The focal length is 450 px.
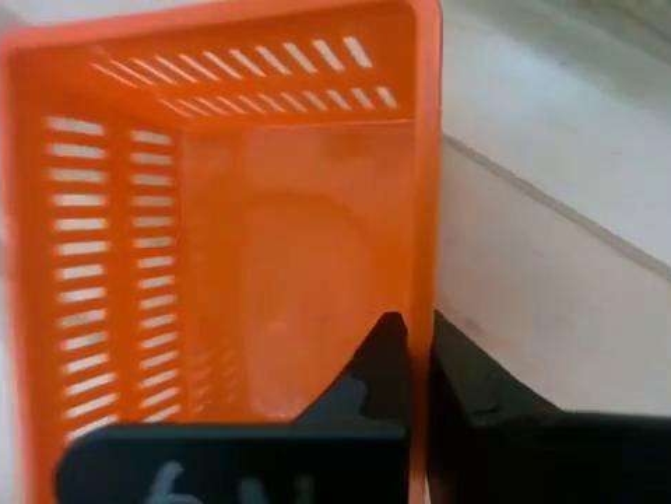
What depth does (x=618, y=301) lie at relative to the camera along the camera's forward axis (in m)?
0.13

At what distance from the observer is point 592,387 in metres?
0.14

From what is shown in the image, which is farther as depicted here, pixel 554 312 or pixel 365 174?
pixel 365 174

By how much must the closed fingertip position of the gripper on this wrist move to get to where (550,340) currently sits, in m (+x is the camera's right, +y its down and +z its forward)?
(0.053, 0.009, 0.032)

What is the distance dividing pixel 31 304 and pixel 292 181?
92mm

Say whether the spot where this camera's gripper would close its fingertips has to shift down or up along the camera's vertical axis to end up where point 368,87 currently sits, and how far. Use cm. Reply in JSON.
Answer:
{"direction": "up", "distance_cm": 6.8}

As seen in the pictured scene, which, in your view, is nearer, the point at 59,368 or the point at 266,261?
the point at 59,368

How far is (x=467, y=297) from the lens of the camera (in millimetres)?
148

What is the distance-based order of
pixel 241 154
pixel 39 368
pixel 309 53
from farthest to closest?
1. pixel 241 154
2. pixel 39 368
3. pixel 309 53

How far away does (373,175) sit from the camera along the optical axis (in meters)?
0.16

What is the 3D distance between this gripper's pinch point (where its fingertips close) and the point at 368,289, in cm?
5.5

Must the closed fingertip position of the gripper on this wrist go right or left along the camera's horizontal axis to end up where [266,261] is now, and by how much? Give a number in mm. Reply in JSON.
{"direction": "left", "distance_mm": 42}

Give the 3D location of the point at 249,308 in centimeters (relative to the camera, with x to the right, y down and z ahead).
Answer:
(-3.4, 2.2, 18.0)

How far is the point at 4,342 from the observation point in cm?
23.7

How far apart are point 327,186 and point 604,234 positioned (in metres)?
0.09

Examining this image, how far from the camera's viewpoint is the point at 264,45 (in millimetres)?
118

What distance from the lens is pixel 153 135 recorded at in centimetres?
17.3

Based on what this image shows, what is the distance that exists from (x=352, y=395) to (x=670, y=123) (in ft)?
0.40

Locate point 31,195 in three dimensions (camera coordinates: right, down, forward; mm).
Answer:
(-90, -17, 138)

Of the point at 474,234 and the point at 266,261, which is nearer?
the point at 474,234

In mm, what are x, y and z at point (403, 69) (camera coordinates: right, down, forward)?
(18, -48, 119)

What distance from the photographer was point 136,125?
0.17 meters

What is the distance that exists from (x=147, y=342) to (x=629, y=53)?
184 mm

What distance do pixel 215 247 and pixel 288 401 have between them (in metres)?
0.07

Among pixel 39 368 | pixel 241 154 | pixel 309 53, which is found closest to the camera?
pixel 309 53

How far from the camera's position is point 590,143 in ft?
0.43

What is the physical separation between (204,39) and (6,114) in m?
0.06
